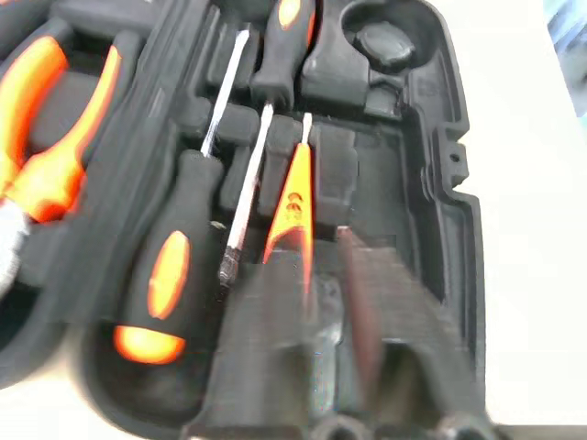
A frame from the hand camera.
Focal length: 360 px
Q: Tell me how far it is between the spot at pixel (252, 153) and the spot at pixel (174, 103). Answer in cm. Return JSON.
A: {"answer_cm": 4.1}
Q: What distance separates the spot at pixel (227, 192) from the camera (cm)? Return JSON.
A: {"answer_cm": 15.0}
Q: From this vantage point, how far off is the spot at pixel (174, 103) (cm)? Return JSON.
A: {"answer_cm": 15.9}
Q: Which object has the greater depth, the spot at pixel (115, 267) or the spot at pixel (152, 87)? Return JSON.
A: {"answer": "spot at pixel (152, 87)"}
